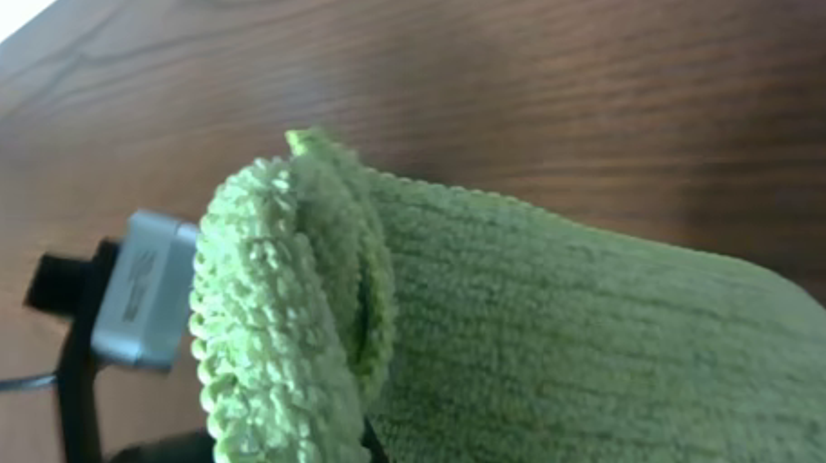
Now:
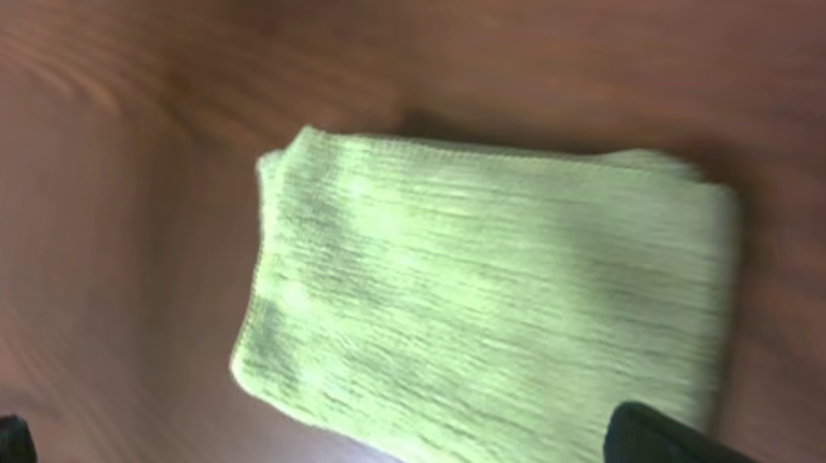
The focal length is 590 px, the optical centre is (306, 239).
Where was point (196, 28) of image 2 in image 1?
hidden
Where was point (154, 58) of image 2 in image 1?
hidden
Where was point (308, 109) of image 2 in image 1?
hidden
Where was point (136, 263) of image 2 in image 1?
out of view
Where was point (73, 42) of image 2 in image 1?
hidden
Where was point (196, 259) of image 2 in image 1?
out of view
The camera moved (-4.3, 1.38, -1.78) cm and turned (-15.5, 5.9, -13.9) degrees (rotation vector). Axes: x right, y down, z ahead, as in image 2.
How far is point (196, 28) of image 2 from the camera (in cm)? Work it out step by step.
Match in image 1: hidden, so can't triangulate
Depth by eye ≈ 34.6 cm
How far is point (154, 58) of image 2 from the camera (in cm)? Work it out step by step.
Match in image 1: hidden, so can't triangulate
Depth by eye ≈ 36.3 cm
